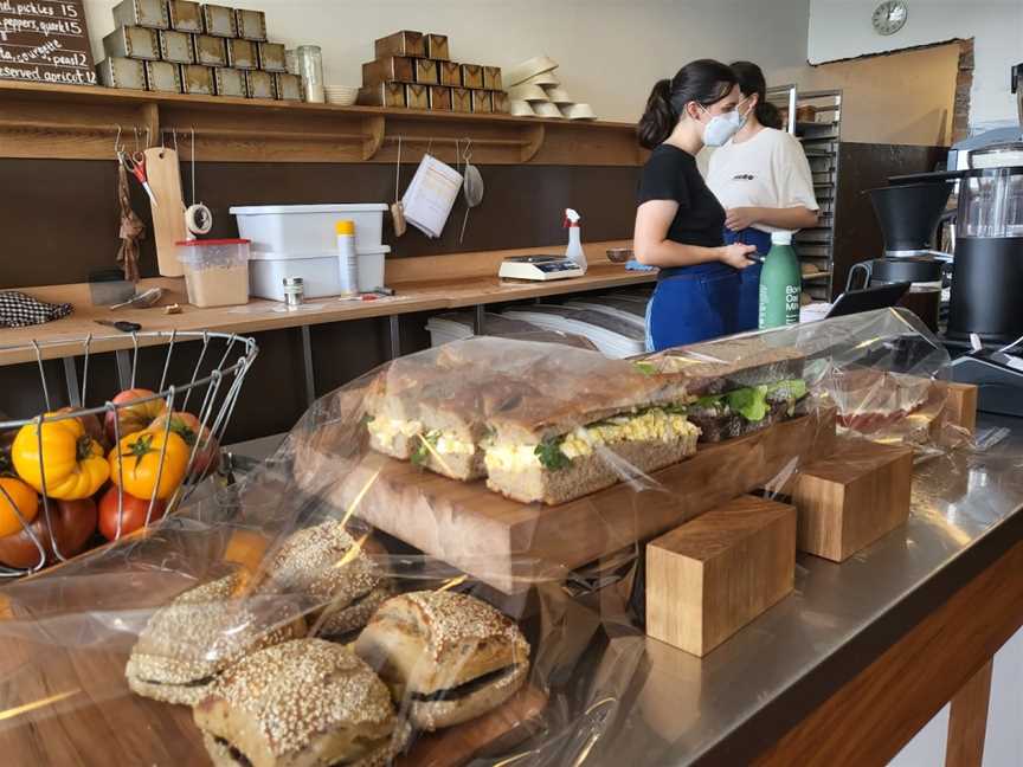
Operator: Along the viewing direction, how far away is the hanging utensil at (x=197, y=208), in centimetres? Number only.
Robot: 308.4
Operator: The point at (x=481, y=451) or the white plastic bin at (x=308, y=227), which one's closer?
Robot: point at (x=481, y=451)
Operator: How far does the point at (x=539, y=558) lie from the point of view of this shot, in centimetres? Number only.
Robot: 115.2
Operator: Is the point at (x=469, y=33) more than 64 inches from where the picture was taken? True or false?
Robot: true
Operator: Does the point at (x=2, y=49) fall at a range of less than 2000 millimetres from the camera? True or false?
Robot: false
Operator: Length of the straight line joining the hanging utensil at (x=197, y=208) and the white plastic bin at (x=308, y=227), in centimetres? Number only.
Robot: 31.7
